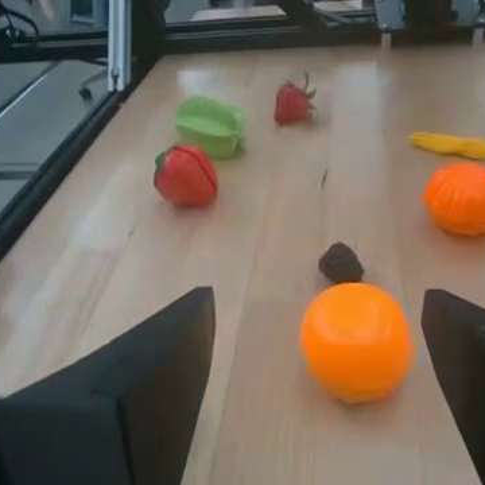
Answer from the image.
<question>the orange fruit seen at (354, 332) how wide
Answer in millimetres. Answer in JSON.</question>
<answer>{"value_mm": 48}</answer>
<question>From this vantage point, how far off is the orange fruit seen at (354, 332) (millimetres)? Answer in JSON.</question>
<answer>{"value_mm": 190}</answer>
